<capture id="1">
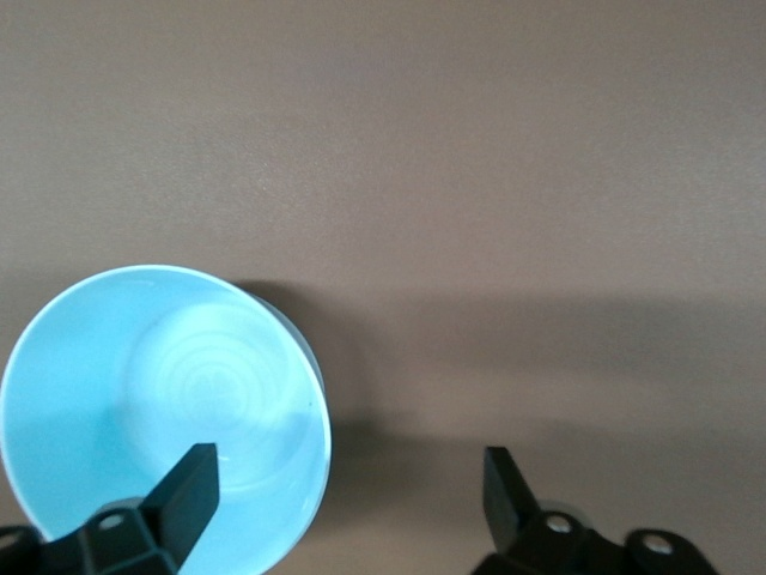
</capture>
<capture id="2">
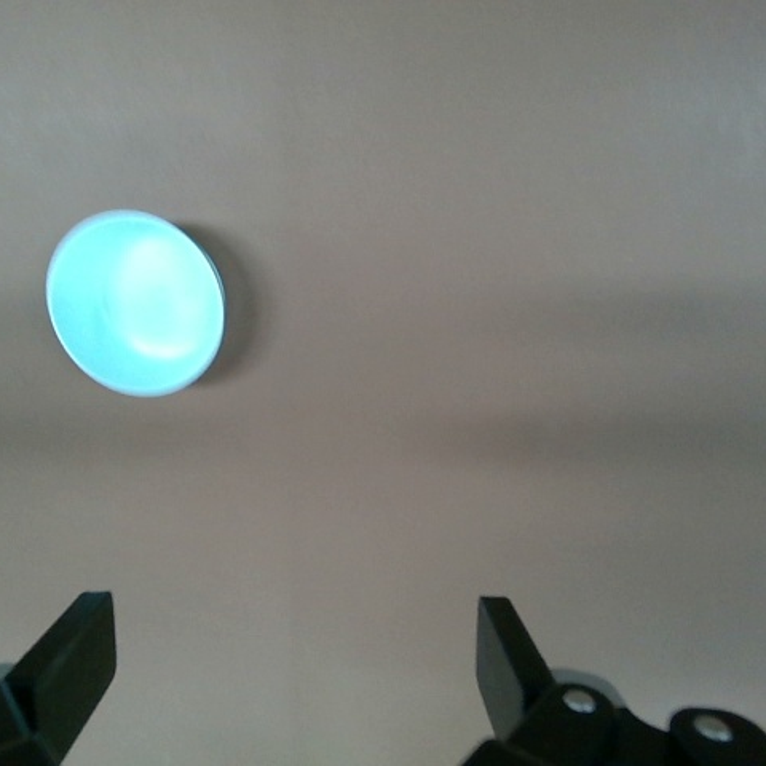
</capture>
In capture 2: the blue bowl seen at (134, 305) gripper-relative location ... 0.137 m to the left; 0.084 m up; 0.298 m forward
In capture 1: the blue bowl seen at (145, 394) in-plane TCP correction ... 0.095 m to the left; 0.009 m up
